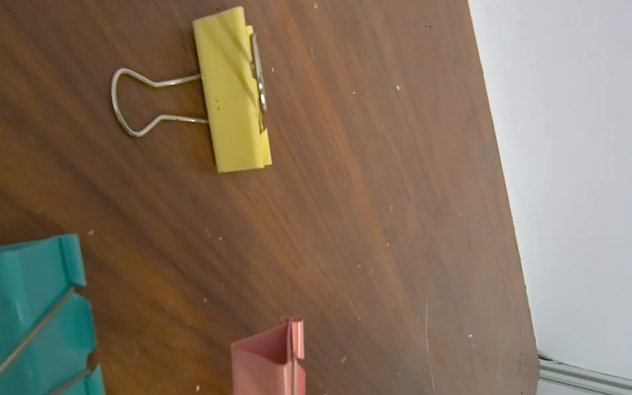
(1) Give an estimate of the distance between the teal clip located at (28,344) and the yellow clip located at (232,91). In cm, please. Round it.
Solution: 10
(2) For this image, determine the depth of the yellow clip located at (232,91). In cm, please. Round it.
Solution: 14
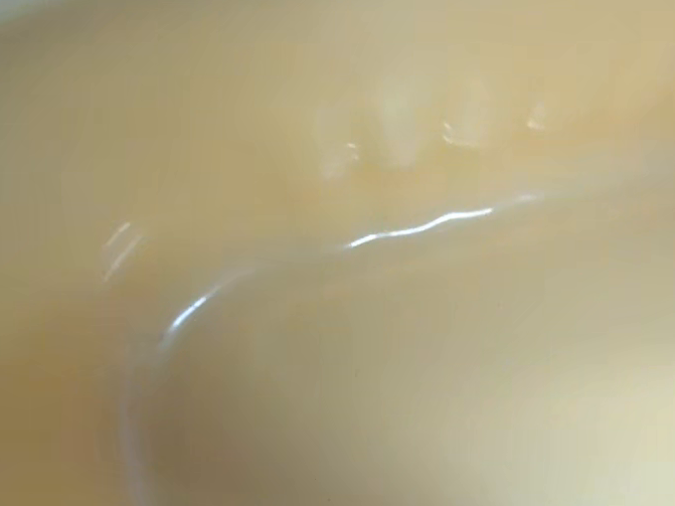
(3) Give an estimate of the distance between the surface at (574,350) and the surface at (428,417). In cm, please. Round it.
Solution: 4
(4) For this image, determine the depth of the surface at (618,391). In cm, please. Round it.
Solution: 14
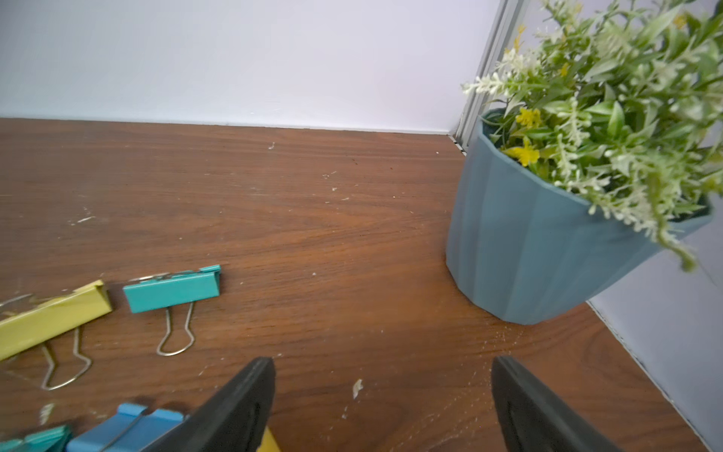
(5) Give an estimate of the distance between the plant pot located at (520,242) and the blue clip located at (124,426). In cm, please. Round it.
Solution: 24
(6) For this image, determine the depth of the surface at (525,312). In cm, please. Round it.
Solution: 19
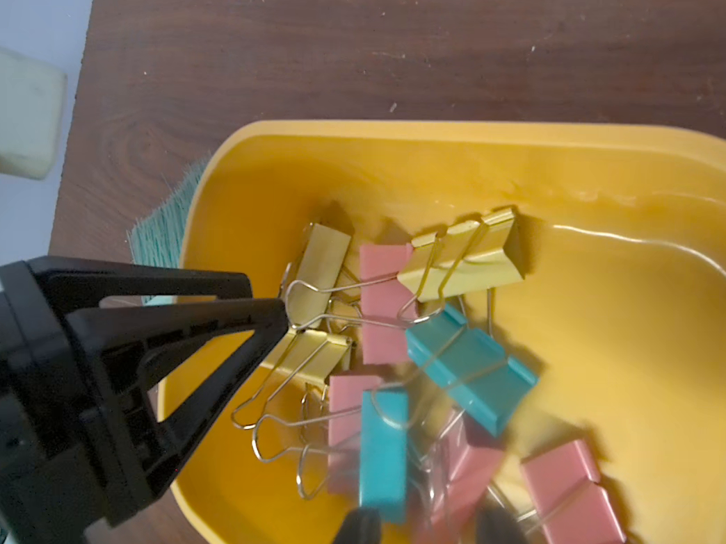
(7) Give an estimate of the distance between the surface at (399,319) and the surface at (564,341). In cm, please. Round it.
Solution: 7
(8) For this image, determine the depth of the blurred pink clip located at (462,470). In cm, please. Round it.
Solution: 18
